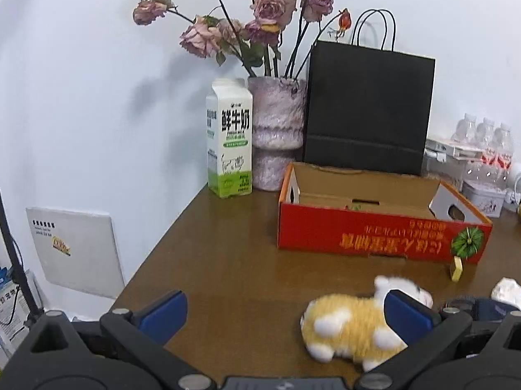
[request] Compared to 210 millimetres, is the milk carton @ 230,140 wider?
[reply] no
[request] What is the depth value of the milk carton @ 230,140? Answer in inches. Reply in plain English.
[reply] The estimated depth of the milk carton @ 230,140 from the camera is 22.4 inches.
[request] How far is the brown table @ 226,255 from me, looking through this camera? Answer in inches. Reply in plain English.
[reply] Measured from the camera, the brown table @ 226,255 is 16.3 inches away.
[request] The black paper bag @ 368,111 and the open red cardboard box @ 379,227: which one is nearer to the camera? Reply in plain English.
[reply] When the black paper bag @ 368,111 and the open red cardboard box @ 379,227 are compared by distance to the camera, the closer is the open red cardboard box.
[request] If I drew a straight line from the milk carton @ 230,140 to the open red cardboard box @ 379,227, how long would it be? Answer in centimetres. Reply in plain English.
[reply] Between the milk carton @ 230,140 and the open red cardboard box @ 379,227, the distance is 32.5 centimetres.
